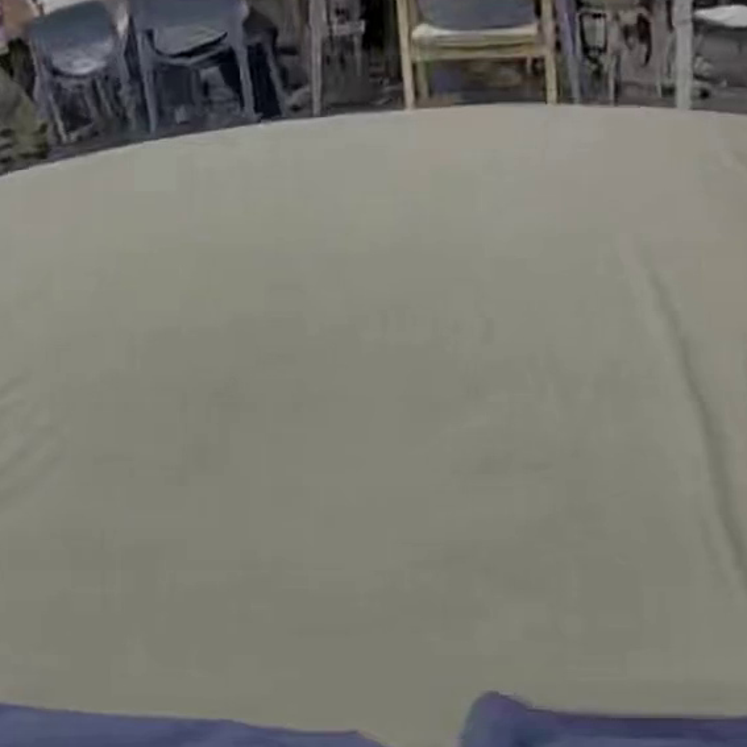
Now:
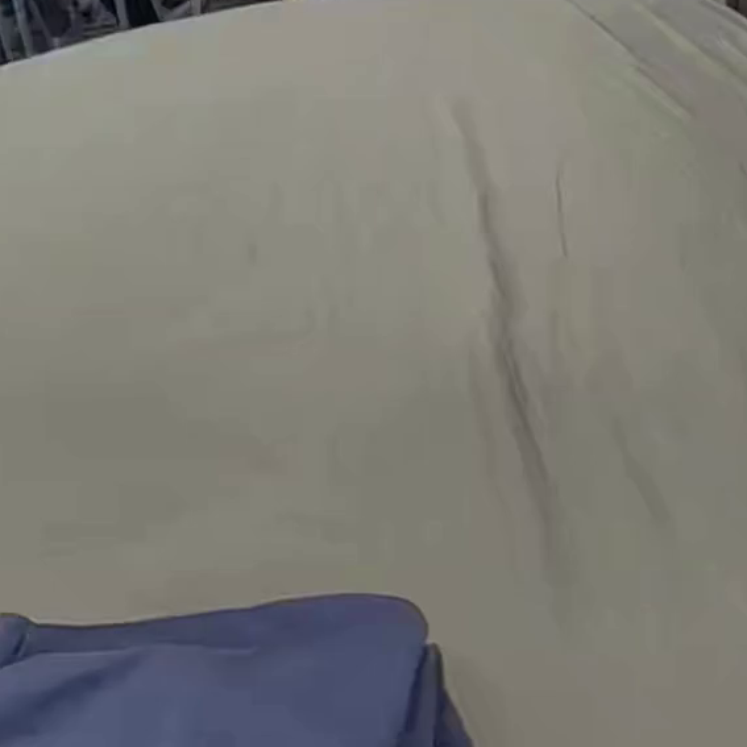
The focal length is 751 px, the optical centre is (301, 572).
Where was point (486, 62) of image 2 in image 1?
[655, 204]
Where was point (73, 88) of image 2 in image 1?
[245, 177]
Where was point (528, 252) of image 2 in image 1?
[729, 410]
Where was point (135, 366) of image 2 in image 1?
[386, 480]
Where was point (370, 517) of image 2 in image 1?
[629, 649]
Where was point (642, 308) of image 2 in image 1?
out of view
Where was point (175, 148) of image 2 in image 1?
[375, 258]
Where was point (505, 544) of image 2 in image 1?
[741, 681]
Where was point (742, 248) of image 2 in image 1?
out of view
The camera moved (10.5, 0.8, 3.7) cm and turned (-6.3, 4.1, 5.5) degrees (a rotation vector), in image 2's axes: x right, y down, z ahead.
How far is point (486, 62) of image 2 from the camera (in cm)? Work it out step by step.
Same point in image 1: (655, 204)
Lens distortion: too large to triangulate
Depth by eye: about 64.0 cm
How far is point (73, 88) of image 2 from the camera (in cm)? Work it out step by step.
Same point in image 1: (245, 177)
Lens distortion: too large to triangulate
Depth by eye: about 84.9 cm
